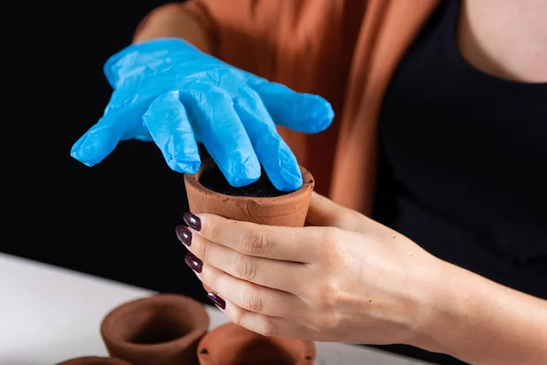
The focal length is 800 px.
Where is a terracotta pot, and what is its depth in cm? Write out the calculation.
Pixel: (250, 205)
Edge pixels: (186, 193), (307, 208)
Apparent span = sqrt((307 - 186)^2 + (208 - 193)^2) = 122 px
Real span ≈ 7.4 cm
Depth = focal length * real span / apparent span = 800 * 7.4 / 122 = 48.5 cm
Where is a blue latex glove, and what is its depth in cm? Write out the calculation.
Pixel: (201, 113)
Edge pixels: (112, 97), (325, 128)
Apparent span = sqrt((325 - 112)^2 + (128 - 97)^2) = 215 px
Real span ≈ 14.4 cm
Depth = focal length * real span / apparent span = 800 * 14.4 / 215 = 53.6 cm
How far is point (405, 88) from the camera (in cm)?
63.4
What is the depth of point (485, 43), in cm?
60.6
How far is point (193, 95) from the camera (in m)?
0.530
